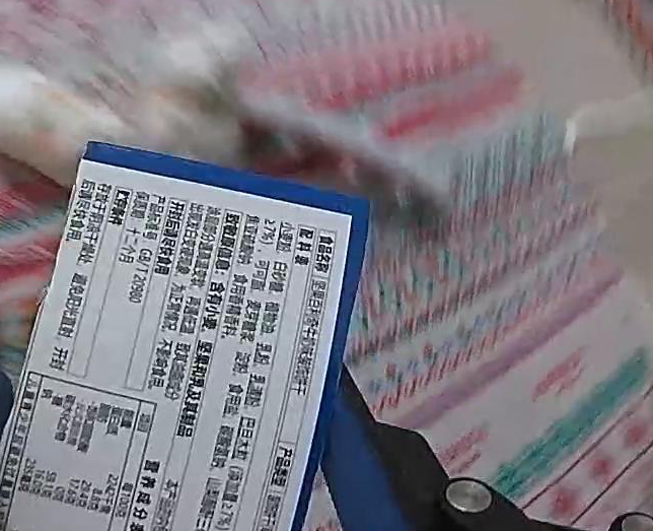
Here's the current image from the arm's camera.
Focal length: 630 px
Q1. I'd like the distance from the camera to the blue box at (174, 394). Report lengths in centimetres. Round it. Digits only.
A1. 11

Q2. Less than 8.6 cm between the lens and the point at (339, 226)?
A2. No

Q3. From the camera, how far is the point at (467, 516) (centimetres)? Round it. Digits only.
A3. 8

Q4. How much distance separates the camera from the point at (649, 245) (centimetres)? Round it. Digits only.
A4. 51

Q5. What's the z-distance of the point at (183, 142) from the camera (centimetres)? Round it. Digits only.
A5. 22

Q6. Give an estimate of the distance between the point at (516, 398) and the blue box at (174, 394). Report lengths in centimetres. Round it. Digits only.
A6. 19

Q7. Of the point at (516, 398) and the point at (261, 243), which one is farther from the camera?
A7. point at (516, 398)

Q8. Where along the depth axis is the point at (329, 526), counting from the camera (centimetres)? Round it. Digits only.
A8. 21

